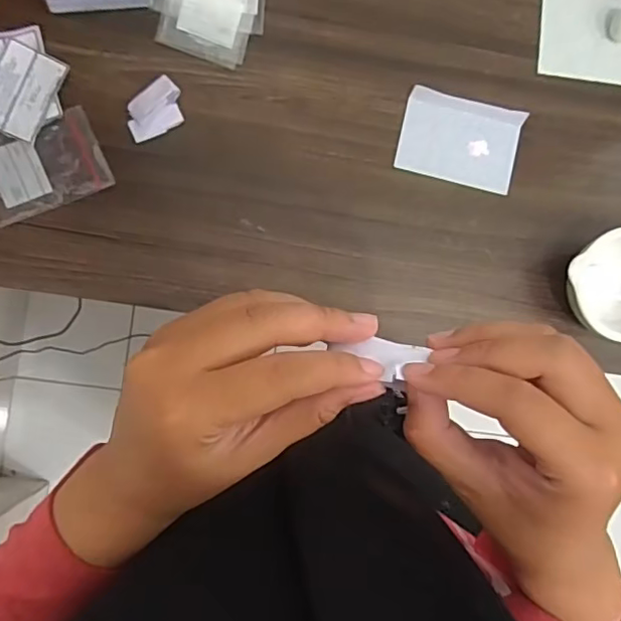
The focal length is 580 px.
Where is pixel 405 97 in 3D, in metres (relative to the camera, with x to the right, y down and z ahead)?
(0.087, -0.194, 0.537)

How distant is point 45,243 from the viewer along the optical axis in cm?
49.8

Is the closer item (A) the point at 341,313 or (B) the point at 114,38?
(A) the point at 341,313

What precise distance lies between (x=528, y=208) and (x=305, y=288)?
221 mm

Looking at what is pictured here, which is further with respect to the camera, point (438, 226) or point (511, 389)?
point (438, 226)

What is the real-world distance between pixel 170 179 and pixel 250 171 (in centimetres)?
7.0

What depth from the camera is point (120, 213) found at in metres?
0.511

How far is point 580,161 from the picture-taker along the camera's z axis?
1.791ft

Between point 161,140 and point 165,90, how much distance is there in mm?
41

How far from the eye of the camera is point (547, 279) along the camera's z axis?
0.541m

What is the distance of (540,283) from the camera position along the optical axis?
541 millimetres

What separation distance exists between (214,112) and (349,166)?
12.7cm

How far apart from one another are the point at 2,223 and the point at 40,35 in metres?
0.160

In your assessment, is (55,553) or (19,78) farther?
(19,78)

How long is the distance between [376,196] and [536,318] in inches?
7.53

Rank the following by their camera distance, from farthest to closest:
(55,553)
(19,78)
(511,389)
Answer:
1. (19,78)
2. (55,553)
3. (511,389)

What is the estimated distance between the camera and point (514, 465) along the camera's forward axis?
20.3cm

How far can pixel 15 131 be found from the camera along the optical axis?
487mm

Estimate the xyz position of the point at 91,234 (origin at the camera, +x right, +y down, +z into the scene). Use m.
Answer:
(-0.190, -0.066, 0.507)

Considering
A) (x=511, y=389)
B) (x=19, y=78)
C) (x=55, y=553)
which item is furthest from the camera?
(x=19, y=78)

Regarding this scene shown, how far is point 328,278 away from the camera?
20.58 inches

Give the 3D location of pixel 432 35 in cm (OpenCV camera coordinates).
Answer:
(11.3, -25.3, 54.6)

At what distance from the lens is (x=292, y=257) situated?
0.523 m
